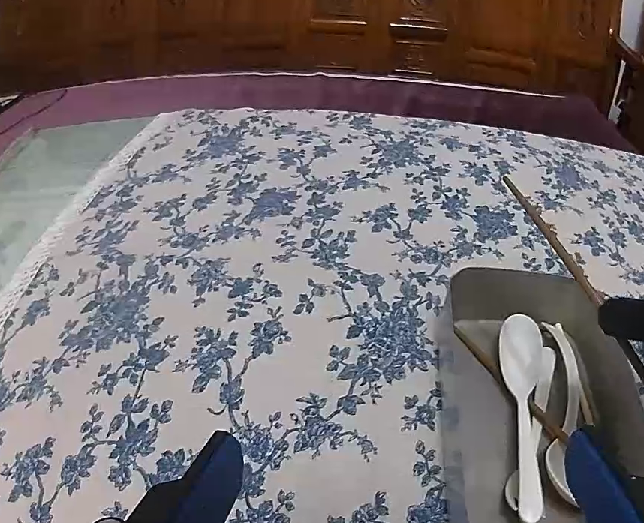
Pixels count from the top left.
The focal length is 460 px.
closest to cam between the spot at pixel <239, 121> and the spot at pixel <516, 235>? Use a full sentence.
Measured from the camera, the closer of the spot at pixel <239, 121> and the spot at pixel <516, 235> is the spot at pixel <516, 235>.
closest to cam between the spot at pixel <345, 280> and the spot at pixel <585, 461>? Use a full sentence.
Measured from the camera, the closer of the spot at pixel <345, 280> and the spot at pixel <585, 461> is the spot at pixel <585, 461>.
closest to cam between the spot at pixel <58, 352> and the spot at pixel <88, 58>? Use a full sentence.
Measured from the camera, the closer of the spot at pixel <58, 352> and the spot at pixel <88, 58> is the spot at pixel <58, 352>.
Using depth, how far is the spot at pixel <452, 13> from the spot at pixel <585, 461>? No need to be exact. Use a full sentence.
Going straight from the spot at pixel <452, 13> to the spot at pixel <585, 461> covers 131 centimetres.
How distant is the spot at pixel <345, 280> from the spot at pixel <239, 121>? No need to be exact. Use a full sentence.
The straight-line distance between the spot at pixel <239, 121> and the spot at pixel <345, 280> is 38 centimetres.
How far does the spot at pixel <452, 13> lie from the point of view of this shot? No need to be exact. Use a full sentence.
The depth at the spot at pixel <452, 13> is 112 centimetres.
